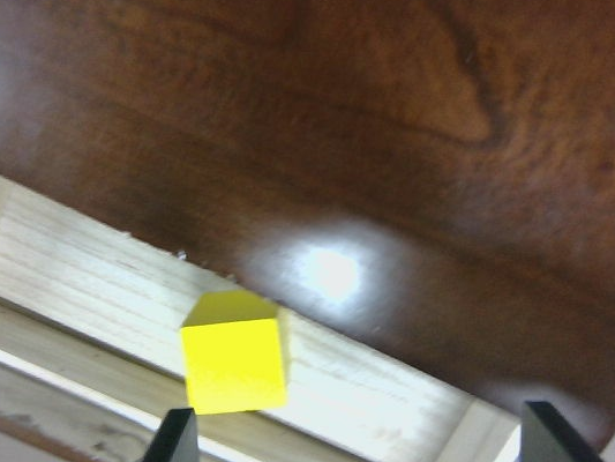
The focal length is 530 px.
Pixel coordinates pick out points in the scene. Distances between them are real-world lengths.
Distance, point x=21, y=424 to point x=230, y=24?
Close to 224 mm.
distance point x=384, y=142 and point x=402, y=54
Around 34 mm.
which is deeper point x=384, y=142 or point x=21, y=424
Point x=21, y=424 is more distant.
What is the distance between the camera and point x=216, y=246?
The camera is 222 mm from point x=216, y=246.
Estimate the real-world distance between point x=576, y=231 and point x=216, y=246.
Looks like 149 mm.
